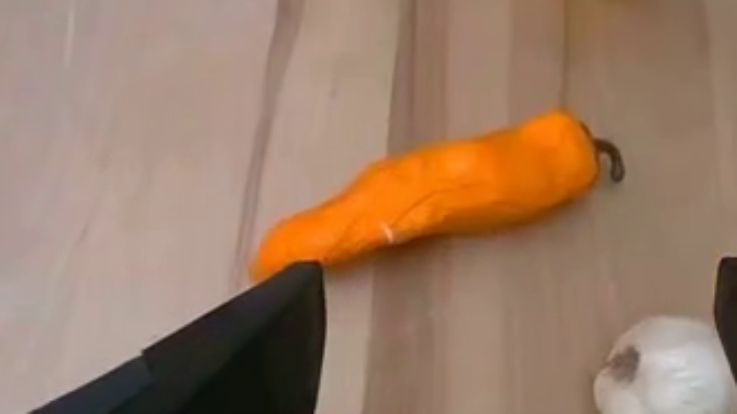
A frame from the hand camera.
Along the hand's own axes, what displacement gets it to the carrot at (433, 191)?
left by 1.6 cm, then down by 3.0 cm, then forward by 12.2 cm
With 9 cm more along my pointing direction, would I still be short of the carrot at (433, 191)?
yes
